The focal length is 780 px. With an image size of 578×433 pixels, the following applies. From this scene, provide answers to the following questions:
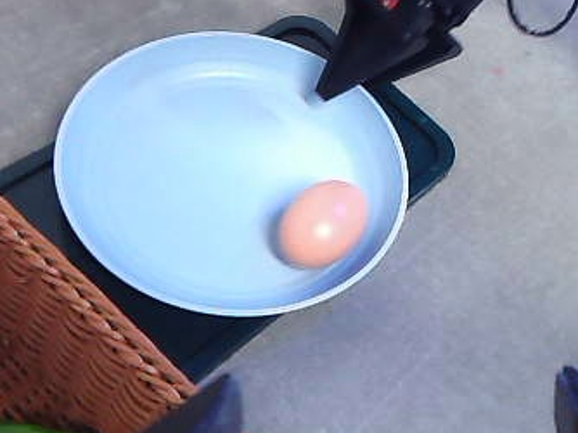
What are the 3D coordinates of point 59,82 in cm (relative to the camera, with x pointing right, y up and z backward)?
(-14.2, 8.5, -52.5)

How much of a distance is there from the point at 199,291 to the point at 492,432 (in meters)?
0.183

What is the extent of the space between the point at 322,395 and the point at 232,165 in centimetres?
15.5

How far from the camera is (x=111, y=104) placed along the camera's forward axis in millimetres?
496

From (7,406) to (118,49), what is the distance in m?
0.250

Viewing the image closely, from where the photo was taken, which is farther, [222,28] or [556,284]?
[222,28]

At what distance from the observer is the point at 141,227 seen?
0.467 m

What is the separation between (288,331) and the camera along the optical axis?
0.454 metres

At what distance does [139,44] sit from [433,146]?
211 mm

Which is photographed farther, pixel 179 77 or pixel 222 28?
pixel 222 28

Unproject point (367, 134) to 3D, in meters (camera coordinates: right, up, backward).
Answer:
(0.051, 0.054, -0.508)

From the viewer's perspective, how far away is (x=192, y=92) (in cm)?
52.5

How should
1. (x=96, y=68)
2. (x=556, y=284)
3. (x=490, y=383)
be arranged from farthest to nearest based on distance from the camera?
(x=96, y=68) > (x=556, y=284) > (x=490, y=383)

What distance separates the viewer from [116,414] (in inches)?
15.06

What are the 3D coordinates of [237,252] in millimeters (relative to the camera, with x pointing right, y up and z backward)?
(-29, -21, -470)

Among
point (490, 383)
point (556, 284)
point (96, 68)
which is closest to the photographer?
point (490, 383)

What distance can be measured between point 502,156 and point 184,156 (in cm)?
22.2

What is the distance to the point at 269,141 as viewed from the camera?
516 mm

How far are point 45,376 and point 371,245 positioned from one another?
18.3 cm

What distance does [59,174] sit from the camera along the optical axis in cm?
44.7

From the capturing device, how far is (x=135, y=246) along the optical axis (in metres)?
0.457

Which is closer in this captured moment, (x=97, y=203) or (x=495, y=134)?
(x=97, y=203)

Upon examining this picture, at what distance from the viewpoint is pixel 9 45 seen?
535 millimetres
